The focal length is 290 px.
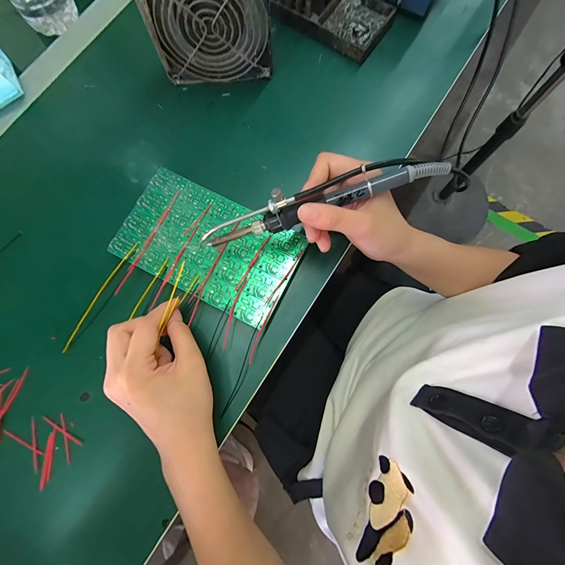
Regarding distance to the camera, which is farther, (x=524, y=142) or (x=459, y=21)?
(x=524, y=142)

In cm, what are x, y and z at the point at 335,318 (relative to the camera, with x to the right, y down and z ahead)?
(8.0, 5.4, 43.6)

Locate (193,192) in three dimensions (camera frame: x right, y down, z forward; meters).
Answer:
(-0.091, -0.093, 0.298)

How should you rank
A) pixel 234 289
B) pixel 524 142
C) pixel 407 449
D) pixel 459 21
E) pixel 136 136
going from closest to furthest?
pixel 407 449, pixel 234 289, pixel 136 136, pixel 459 21, pixel 524 142

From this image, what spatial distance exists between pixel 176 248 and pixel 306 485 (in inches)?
12.82

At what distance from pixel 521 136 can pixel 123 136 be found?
140.5cm

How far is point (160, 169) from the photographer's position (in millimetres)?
302

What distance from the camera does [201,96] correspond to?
13.30 inches

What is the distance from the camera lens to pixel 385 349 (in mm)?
374

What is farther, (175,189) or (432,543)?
(175,189)

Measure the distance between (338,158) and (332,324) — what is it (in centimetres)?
25.8

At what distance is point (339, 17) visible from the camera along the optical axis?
1.160ft

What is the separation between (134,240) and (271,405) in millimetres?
254

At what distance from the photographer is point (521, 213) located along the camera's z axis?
1117 mm

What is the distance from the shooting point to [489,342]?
214mm

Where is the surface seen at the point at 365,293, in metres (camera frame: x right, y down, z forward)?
(0.127, 0.016, 0.442)

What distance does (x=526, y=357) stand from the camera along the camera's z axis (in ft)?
0.635

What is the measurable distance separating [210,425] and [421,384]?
18.0 cm

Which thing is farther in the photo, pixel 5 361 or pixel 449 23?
pixel 449 23

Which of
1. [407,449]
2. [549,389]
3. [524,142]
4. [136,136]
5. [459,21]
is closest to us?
[549,389]

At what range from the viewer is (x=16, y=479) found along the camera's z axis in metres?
0.259

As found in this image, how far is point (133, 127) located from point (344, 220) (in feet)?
0.886

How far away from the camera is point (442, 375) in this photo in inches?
9.10
